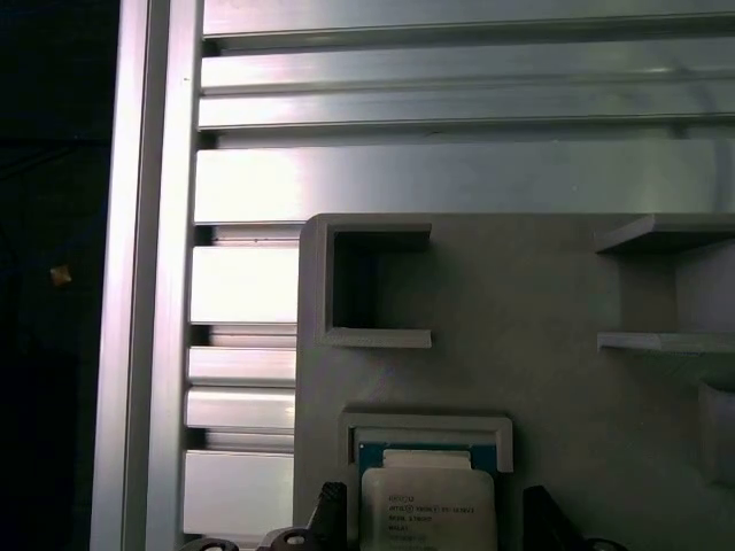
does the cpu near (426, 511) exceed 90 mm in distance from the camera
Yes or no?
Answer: Yes
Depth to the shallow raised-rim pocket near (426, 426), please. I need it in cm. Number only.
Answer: 15.1
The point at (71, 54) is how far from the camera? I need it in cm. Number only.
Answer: 112.3
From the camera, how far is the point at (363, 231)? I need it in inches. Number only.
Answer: 5.3
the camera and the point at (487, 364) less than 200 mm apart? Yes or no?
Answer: Yes
